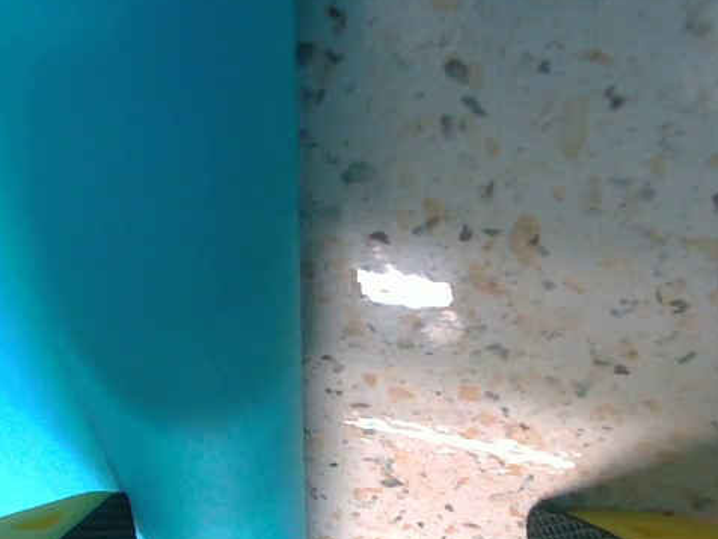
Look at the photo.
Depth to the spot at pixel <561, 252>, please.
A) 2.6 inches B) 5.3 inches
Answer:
A
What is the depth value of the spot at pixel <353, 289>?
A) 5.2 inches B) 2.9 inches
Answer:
B
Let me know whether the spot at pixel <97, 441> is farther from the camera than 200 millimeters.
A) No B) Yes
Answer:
A
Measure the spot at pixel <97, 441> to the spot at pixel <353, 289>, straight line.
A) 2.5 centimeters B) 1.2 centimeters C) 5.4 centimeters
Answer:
C
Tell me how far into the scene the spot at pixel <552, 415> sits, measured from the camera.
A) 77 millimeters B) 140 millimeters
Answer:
A
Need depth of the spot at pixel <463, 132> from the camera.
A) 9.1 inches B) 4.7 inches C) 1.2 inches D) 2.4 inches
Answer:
D
